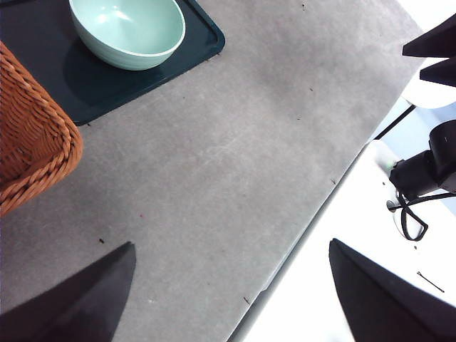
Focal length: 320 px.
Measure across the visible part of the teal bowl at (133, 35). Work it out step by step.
Physical size ~ 11.1 cm
Edges: (79, 35), (184, 35)
Apparent size = 184 - 79 = 105 px
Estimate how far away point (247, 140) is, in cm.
42.9
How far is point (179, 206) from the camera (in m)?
0.35
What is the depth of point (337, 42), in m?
0.62
